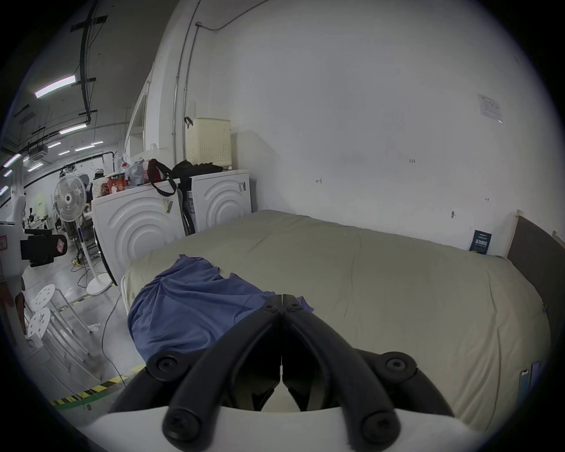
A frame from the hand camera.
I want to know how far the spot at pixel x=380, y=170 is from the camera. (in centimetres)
About 93.3 centimetres.

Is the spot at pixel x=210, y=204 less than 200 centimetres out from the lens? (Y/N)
Y

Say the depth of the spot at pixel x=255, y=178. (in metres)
About 1.558 metres from the camera.

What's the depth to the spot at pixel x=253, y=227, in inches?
Depth: 40.0 inches.

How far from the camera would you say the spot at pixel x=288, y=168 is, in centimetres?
About 132.4 centimetres.

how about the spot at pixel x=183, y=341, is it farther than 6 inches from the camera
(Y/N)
Y

